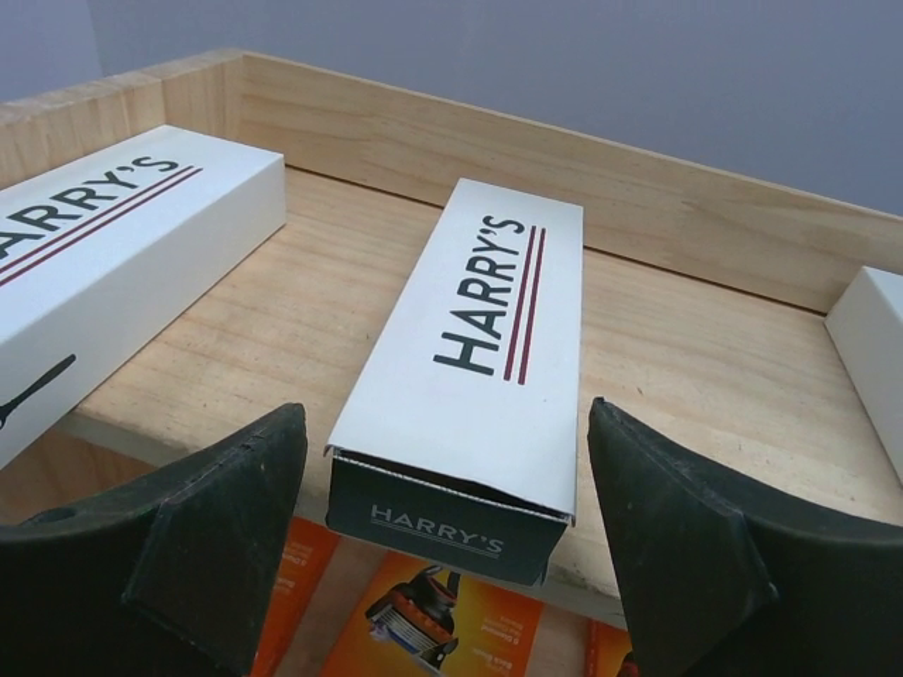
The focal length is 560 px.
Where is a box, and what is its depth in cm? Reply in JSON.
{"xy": [114, 239], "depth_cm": 16.6}
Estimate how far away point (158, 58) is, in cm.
53.4
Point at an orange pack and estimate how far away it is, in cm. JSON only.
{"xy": [425, 619], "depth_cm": 31.8}
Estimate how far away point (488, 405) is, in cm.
13.8
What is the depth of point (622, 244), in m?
0.279
